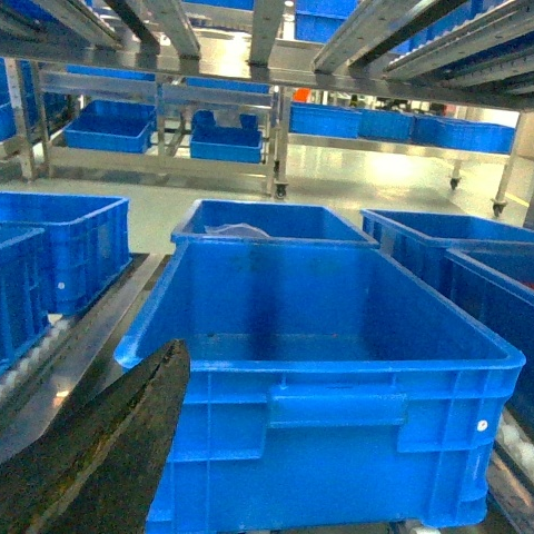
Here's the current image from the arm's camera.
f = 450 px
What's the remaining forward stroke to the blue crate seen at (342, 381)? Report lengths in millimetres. 167mm.
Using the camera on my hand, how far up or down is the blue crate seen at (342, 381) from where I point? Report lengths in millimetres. Down by 161mm.
